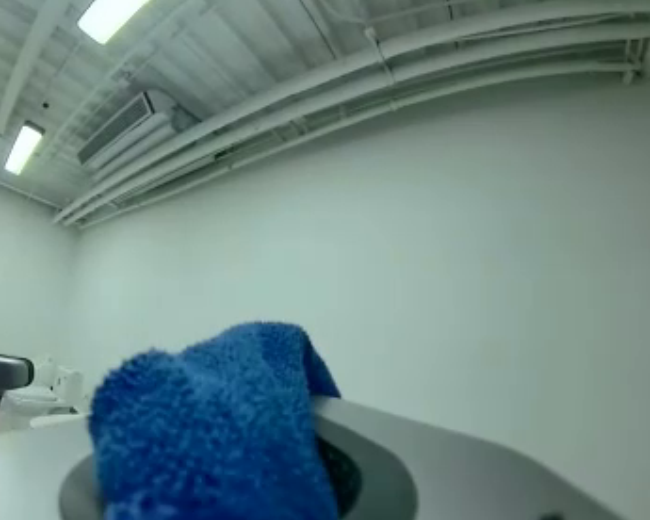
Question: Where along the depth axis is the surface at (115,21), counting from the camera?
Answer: 0.81 metres.

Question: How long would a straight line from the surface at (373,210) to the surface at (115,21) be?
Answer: 1.55 metres.

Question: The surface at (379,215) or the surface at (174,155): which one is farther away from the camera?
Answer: The surface at (174,155).

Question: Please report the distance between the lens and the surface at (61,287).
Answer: 2.84 metres.

